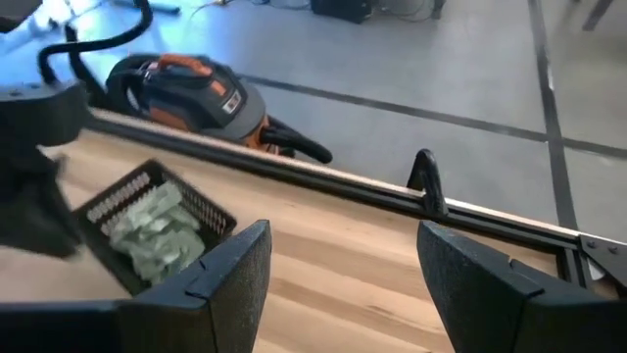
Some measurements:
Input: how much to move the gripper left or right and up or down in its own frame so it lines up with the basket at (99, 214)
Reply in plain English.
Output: The alignment correction needed for the basket at (99, 214) in the gripper frame is 26.1 centimetres left and 11.0 centimetres down.
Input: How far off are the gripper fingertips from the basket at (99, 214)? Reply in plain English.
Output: The straight-line distance between the gripper tips and the basket is 36.2 centimetres.
